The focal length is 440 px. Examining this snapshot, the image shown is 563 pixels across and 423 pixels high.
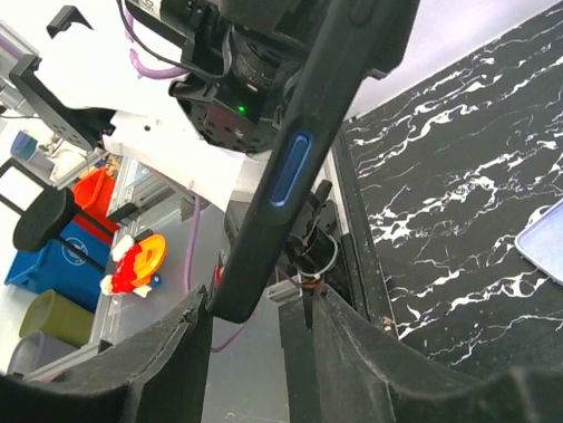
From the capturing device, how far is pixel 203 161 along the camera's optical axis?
481mm

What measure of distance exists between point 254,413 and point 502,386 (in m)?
0.55

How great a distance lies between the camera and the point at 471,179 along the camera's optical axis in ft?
1.79

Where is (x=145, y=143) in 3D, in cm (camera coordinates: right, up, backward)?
(-14.6, 7.3, -46.8)

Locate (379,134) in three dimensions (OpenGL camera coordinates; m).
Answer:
(0.151, 0.118, -0.690)

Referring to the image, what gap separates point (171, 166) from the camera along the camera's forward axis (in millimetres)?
476

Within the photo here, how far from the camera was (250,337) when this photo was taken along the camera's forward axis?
61.0cm

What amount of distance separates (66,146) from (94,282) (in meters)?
1.17

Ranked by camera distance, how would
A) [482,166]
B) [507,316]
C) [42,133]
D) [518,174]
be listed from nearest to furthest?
[507,316] → [518,174] → [482,166] → [42,133]

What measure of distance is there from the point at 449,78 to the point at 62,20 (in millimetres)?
525

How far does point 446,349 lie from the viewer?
445 mm

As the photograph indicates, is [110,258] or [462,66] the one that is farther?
[110,258]

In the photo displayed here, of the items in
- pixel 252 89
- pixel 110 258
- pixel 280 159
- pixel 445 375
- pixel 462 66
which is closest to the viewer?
pixel 445 375

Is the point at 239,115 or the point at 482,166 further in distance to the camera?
the point at 482,166

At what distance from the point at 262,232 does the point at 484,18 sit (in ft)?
2.37

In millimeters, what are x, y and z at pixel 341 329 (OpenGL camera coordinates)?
(14, -27, -99)

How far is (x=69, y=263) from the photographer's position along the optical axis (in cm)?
217.6

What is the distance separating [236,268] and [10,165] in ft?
6.84

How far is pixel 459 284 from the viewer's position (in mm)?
477

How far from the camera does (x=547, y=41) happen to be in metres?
0.60

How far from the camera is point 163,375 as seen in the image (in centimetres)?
7.5

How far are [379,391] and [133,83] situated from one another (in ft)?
1.17

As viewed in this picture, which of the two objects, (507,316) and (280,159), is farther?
(507,316)
